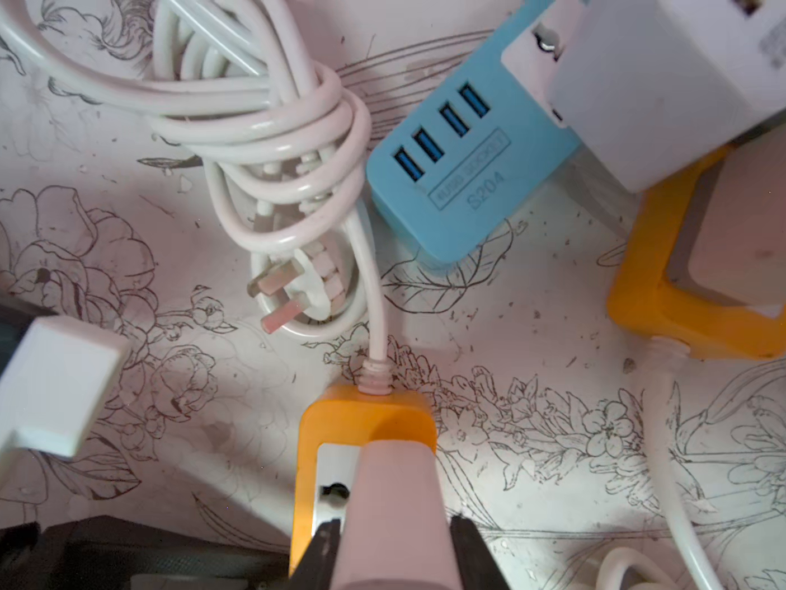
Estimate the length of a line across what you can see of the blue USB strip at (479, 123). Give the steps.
Physical span ≈ 4.8 cm
Endpoints: (441, 84), (539, 184)
Span in the image = sqrt((539 - 441)^2 + (184 - 84)^2) = 140 px
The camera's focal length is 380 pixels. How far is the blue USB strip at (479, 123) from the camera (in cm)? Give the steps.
Depth = focal length * physical span / span in the image = 380 * 4.8 / 140 = 13.0 cm
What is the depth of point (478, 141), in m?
0.134
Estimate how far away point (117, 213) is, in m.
0.171
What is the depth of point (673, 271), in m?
0.126
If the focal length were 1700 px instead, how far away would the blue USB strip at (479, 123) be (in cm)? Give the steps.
Depth = focal length * physical span / span in the image = 1700 * 4.8 / 140 = 58.3 cm
